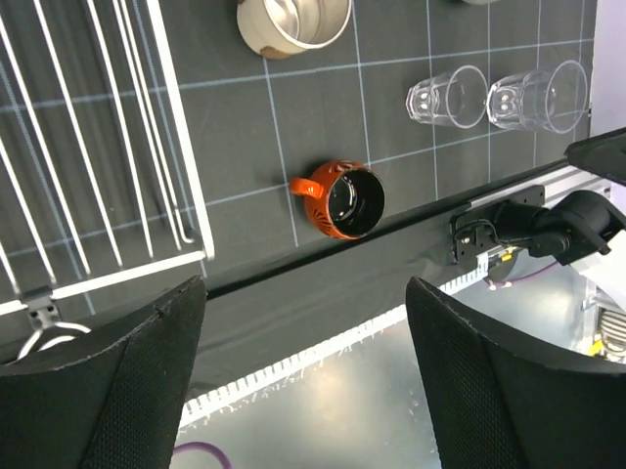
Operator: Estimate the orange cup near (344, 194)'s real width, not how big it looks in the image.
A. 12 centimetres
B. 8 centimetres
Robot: B.
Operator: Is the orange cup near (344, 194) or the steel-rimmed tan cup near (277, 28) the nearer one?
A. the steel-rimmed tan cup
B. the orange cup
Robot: A.
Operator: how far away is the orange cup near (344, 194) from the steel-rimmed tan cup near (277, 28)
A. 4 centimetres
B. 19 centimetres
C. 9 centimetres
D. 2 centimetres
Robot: B.
